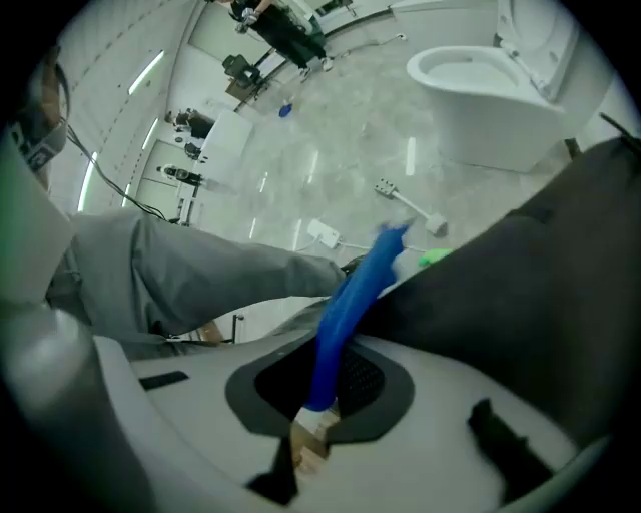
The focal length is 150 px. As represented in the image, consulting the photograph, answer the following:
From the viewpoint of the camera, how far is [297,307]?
98.8cm

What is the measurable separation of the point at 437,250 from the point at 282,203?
1035 mm

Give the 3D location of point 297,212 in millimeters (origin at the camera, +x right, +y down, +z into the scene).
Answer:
(-166, -301, 1002)

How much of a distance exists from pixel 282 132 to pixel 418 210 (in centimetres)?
155.4

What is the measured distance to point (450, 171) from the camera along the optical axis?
50.7 centimetres

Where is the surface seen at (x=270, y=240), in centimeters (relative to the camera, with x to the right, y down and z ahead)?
(-40.2, -12.6, 114.8)

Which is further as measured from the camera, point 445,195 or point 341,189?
point 341,189

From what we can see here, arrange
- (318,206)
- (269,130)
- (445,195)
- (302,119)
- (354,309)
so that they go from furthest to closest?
1. (269,130)
2. (302,119)
3. (318,206)
4. (445,195)
5. (354,309)

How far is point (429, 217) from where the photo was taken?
0.544m

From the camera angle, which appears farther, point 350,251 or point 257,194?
point 257,194

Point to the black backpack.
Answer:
[520,292]

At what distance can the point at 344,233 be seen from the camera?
30.96 inches

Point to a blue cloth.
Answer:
[354, 296]

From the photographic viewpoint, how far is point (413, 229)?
59.5 cm

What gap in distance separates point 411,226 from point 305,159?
0.901 metres

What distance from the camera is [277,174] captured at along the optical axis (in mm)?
1211

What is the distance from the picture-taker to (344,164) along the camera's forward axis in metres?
0.831

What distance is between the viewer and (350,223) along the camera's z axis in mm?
774

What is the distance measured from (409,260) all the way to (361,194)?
41.0 centimetres
